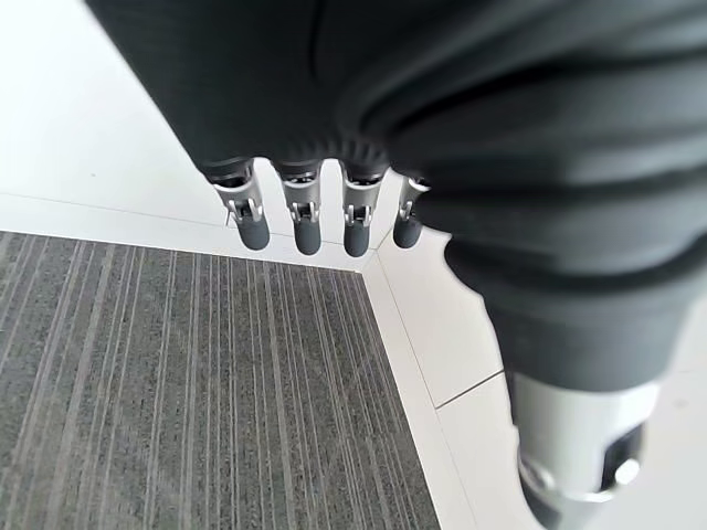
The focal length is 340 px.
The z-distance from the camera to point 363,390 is 71.7 cm.
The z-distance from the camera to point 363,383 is 72.6 cm.
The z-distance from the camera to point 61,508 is 42.8 cm.
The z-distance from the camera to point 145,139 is 55.8 cm.
